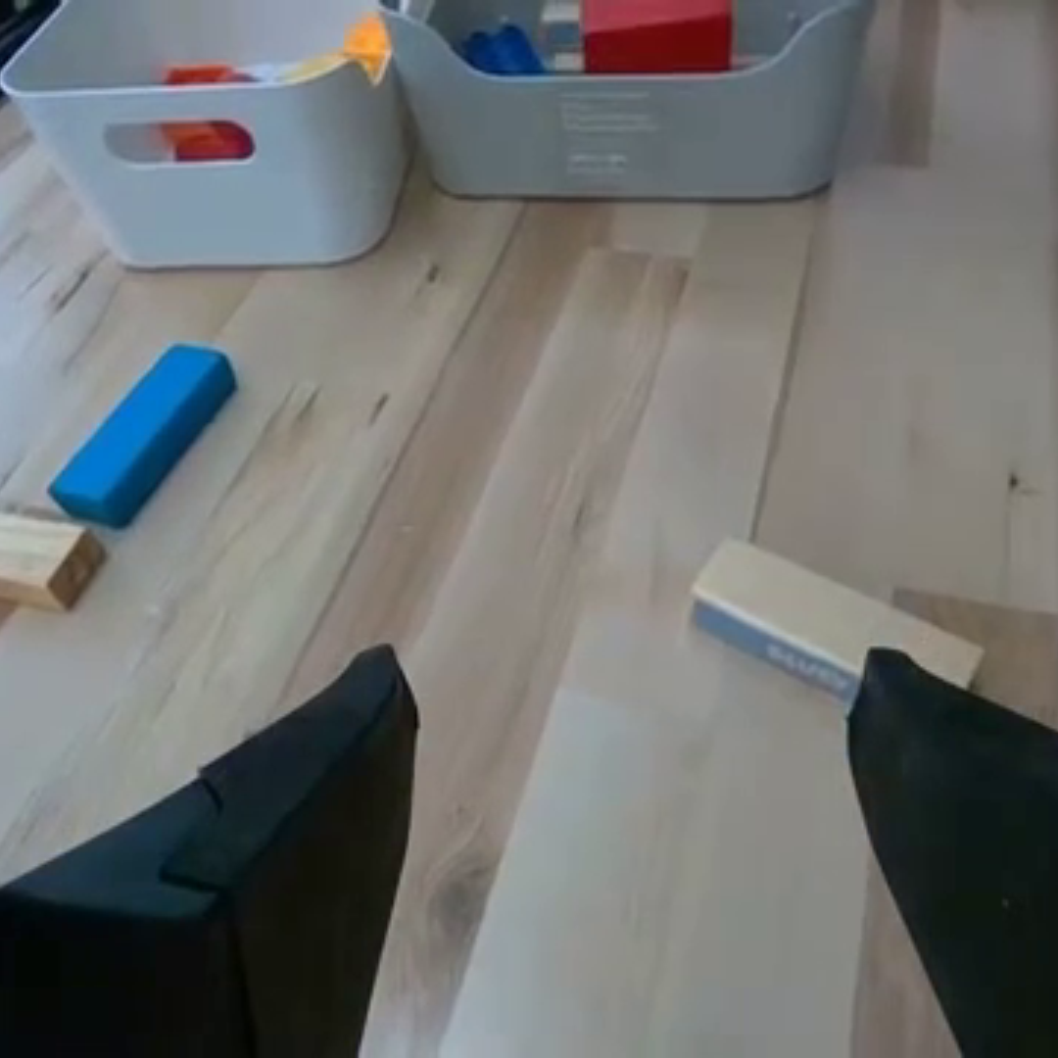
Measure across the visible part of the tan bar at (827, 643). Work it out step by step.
Real size ≈ 2.7 cm
Edge pixels: (811, 680), (852, 589)
Apparent size = √((852 − 811)² + (680 − 589)²) = 100 px
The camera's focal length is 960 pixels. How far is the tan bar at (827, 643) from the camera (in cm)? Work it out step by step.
Depth = focal length × real size ÷ apparent size = 960 × 2.7 ÷ 100 = 25.9 cm
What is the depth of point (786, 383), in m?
0.336
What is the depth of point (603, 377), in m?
0.345
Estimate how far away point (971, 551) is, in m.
0.285
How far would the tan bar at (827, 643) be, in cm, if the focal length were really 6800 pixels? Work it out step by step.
Depth = focal length × real size ÷ apparent size = 6800 × 2.7 ÷ 100 = 183.6 cm
